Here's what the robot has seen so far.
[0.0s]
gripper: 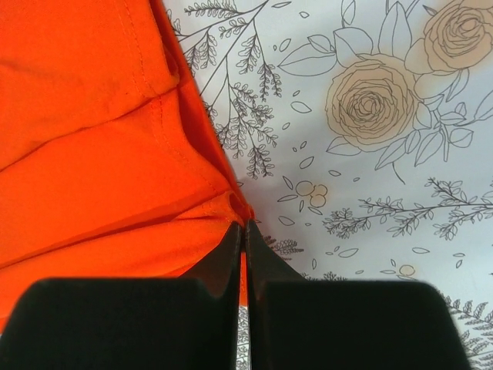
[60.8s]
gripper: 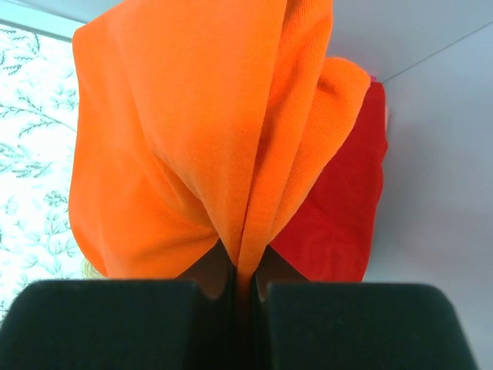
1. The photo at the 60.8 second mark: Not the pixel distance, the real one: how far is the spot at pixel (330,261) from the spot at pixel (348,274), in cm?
2.4 centimetres
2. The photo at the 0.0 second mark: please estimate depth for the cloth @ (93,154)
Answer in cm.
18.6 centimetres
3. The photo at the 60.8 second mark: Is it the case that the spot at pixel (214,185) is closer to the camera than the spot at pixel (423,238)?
yes
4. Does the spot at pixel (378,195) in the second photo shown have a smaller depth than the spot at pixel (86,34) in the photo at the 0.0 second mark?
no
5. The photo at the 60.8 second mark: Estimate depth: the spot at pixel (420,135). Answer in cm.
29.8 centimetres
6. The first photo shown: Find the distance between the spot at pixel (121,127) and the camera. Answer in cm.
16.5 centimetres
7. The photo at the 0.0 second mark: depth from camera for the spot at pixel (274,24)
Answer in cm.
13.3 centimetres
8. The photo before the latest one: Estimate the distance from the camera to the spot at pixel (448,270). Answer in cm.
15.7 centimetres
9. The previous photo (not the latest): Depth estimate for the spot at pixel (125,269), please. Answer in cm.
21.0 centimetres
